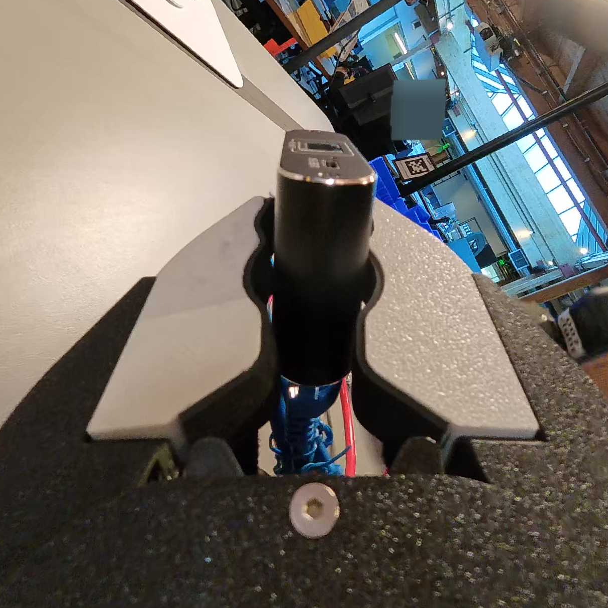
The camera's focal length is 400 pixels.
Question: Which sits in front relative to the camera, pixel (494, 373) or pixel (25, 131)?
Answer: Pixel (494, 373) is nearer the lens.

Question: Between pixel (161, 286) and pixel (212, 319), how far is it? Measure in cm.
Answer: I'd say 1.7 cm.

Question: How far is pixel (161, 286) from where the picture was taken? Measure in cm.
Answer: Its depth is about 9.2 cm.

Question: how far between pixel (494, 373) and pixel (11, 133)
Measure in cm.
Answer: My estimate is 18.3 cm.

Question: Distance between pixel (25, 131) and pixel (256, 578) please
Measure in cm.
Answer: About 18.0 cm, straight-line.

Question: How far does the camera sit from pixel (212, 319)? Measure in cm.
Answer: Maybe 8.4 cm.

